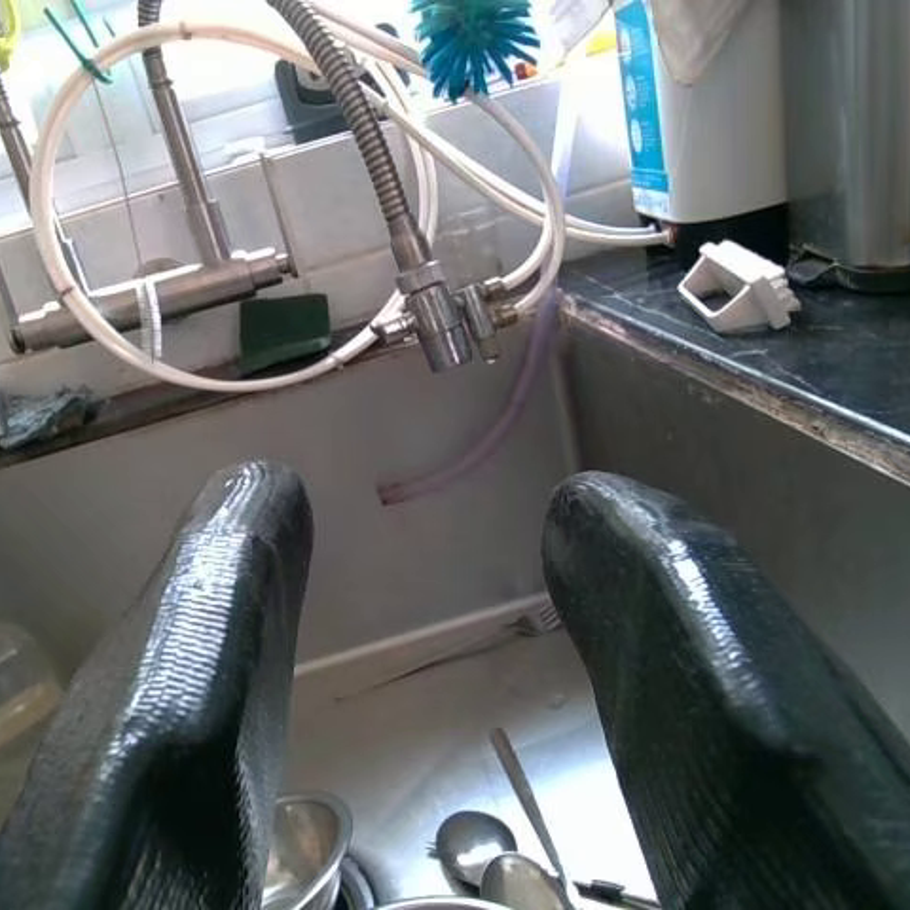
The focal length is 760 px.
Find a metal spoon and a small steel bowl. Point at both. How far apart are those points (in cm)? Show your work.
Metal spoon: at (473, 838), depth ≈ 39.4 cm
Small steel bowl: at (311, 823), depth ≈ 39.1 cm
Gap in the image plane ≈ 8.5 cm
Depth gap = 39.4 - 39.1 = 0.3 cm
Distance = sqrt(gap in the image plane^2 + depth gap^2) = sqrt(8.5^2 + 0.3^2) = 8.5 cm
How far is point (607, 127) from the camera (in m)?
0.476
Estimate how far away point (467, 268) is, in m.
0.506
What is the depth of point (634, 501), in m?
0.082
